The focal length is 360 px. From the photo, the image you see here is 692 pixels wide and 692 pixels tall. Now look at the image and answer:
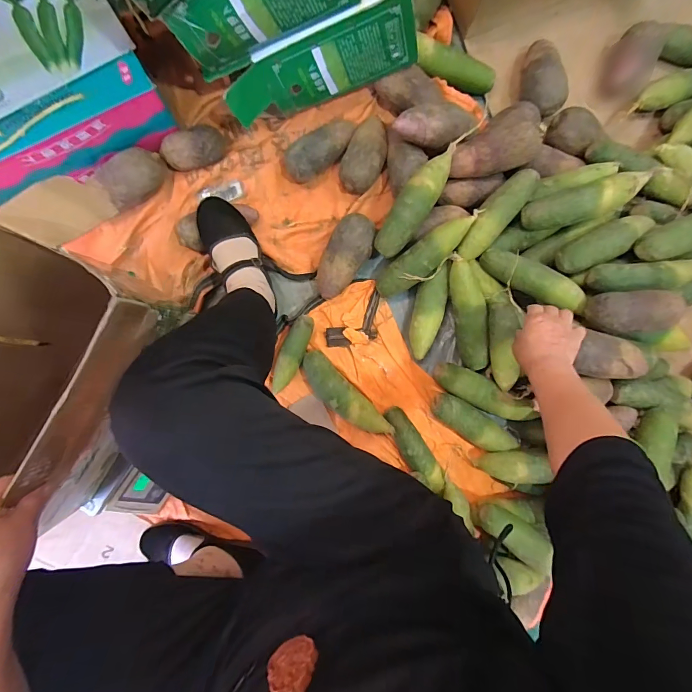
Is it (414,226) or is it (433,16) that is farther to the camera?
(433,16)

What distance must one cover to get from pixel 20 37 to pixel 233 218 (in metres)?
0.331

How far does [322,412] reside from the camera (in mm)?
719

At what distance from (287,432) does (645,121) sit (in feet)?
3.146

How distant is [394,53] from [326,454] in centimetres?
66.8

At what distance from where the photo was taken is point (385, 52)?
61.5 centimetres

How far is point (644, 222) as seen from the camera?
62.5 centimetres

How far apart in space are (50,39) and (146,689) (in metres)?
0.797

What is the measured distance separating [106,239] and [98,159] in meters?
0.135

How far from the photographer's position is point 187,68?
69.3 centimetres

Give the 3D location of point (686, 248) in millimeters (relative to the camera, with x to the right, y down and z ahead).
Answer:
(558, -160, 597)

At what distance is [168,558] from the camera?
652 millimetres

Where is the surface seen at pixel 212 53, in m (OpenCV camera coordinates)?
(-0.204, -0.448, 0.558)

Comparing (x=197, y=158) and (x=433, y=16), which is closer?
(x=197, y=158)

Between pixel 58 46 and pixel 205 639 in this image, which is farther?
pixel 58 46

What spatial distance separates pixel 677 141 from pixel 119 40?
0.966 metres

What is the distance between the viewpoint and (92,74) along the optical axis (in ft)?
1.835

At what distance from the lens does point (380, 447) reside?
71.5 cm

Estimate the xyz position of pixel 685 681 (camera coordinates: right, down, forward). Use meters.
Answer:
(0.157, 0.155, 0.169)

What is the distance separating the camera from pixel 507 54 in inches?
29.35

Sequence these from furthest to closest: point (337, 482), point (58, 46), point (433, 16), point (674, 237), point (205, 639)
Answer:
point (433, 16) → point (674, 237) → point (58, 46) → point (205, 639) → point (337, 482)

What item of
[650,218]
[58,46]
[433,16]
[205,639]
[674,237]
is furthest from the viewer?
[433,16]

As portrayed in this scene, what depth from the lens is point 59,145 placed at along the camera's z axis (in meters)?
0.581
